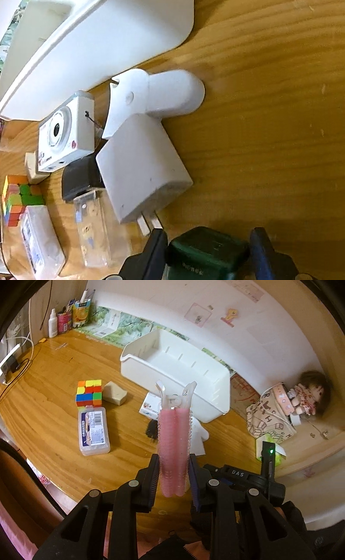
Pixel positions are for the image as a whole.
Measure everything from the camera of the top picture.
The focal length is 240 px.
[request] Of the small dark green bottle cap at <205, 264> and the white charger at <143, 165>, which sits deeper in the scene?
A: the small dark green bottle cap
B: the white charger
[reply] B
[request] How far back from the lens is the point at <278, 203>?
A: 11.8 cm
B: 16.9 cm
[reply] A
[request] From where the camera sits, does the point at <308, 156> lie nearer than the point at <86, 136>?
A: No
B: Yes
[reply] B
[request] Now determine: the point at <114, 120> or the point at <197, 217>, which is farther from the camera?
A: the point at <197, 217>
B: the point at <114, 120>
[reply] B
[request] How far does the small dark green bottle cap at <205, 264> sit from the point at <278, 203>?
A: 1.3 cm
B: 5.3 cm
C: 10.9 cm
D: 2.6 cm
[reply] B
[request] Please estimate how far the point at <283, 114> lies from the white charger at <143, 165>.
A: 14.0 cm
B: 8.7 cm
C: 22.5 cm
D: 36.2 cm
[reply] B
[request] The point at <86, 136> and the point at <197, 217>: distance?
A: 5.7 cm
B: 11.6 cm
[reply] B
